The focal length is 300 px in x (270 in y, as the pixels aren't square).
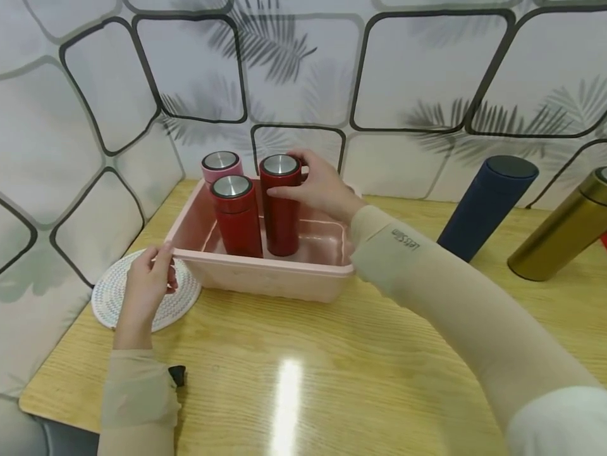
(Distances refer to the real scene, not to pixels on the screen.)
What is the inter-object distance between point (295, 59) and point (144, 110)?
11.90 inches

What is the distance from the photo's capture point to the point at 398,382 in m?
0.444

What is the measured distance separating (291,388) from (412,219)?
17.63 inches

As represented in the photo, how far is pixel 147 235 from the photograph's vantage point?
0.611m

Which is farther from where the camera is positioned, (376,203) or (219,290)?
(376,203)

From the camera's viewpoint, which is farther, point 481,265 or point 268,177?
point 481,265

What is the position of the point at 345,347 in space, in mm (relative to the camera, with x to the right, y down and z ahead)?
(62, 201, 475)

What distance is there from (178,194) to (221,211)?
34.7 cm

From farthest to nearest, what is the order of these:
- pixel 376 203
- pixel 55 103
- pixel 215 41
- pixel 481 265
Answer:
pixel 376 203 → pixel 481 265 → pixel 215 41 → pixel 55 103

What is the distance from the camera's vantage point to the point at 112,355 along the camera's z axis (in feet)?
1.084

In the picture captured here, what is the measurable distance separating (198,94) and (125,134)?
161 mm

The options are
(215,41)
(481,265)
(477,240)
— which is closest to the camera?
(215,41)

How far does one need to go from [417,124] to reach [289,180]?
286 mm

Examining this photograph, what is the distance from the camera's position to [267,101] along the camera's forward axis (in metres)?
0.562

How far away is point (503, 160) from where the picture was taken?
45.6 cm

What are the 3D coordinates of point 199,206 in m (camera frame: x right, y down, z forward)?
(-0.184, -0.043, 0.521)

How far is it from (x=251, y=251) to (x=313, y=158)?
0.200 meters

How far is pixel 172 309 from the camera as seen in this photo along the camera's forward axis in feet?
1.606

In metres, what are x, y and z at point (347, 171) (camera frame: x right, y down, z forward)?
(0.093, -0.135, 0.674)

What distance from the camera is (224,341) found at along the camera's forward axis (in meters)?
0.470

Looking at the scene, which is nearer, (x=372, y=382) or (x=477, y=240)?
(x=372, y=382)

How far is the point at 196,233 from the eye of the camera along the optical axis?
1.753 ft

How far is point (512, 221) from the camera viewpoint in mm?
688
